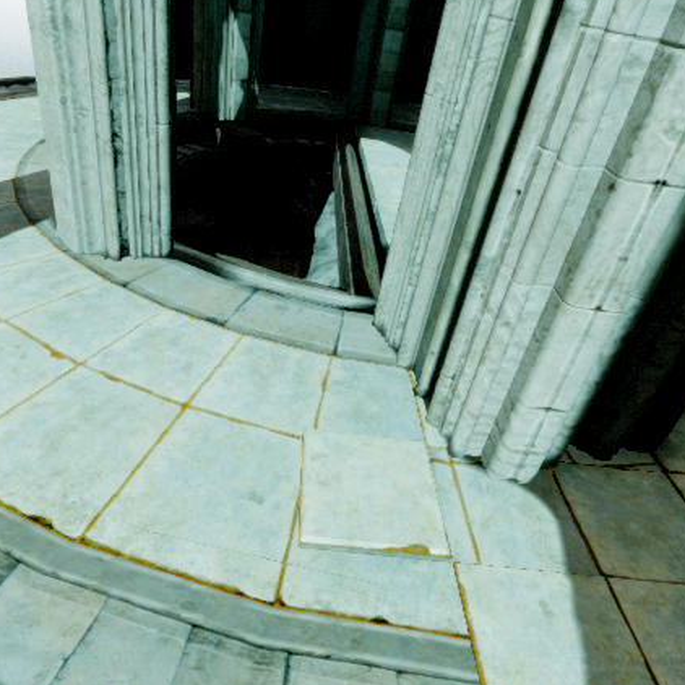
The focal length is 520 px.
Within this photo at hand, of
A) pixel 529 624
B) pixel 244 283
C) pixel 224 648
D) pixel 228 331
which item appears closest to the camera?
pixel 224 648

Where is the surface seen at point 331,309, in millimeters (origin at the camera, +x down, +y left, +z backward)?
(-311, 109, -4690)

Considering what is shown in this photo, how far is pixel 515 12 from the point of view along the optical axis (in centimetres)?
274

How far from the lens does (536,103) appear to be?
2.48 meters

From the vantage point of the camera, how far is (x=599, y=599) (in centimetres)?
277

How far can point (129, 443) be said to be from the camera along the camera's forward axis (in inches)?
120

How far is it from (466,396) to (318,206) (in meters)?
9.99

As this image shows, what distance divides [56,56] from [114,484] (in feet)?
10.9

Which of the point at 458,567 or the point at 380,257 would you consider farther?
the point at 380,257

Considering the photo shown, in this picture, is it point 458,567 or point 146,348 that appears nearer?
point 458,567

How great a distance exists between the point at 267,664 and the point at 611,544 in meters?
2.01

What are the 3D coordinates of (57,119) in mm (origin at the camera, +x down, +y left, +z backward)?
(-1863, 2379, -4069)

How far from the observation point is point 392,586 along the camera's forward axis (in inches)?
104

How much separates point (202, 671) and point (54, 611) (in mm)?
704

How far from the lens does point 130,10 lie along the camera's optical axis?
147 inches

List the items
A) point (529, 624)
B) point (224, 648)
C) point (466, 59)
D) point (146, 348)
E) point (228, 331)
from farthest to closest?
point (228, 331)
point (146, 348)
point (466, 59)
point (529, 624)
point (224, 648)

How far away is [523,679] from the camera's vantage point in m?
2.39

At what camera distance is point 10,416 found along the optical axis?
3.06 meters

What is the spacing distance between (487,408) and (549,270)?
3.12 feet

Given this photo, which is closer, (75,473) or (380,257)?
(75,473)

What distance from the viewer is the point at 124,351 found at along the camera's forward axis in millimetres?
3729

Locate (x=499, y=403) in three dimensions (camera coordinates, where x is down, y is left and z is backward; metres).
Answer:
(0.36, -0.93, -3.23)

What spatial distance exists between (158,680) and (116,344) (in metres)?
2.33
